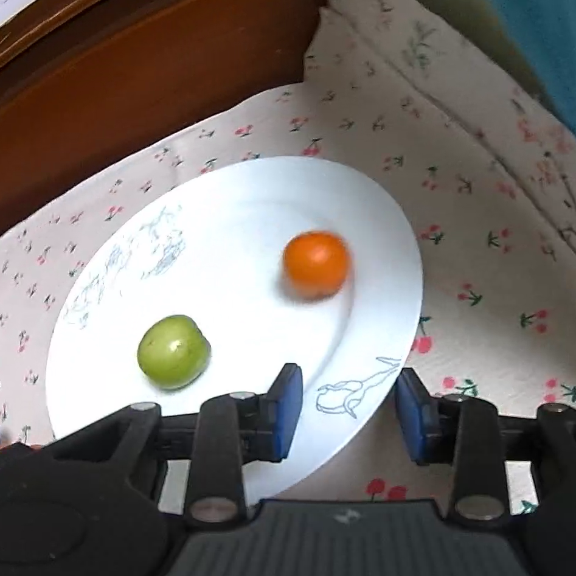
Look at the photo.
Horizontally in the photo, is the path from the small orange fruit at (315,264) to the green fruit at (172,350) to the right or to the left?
Left.
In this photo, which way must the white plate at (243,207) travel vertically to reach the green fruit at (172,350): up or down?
Down.
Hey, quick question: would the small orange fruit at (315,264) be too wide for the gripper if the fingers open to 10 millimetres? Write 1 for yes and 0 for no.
1
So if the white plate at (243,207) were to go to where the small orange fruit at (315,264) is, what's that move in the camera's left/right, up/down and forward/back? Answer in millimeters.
Right 40 millimetres, then down 30 millimetres, then back 42 millimetres.
